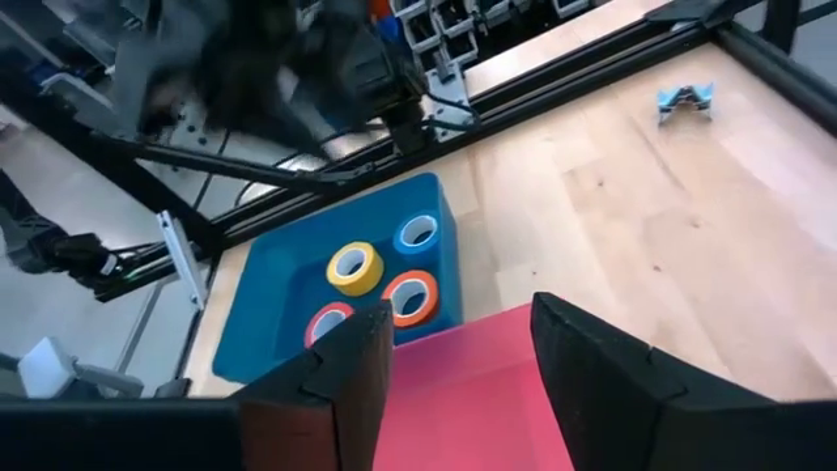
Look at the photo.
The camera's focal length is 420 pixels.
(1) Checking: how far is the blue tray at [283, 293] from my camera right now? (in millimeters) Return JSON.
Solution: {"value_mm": 533}
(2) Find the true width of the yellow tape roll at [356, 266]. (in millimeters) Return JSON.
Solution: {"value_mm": 59}
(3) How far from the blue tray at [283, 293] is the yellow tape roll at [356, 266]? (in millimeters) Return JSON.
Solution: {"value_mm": 114}
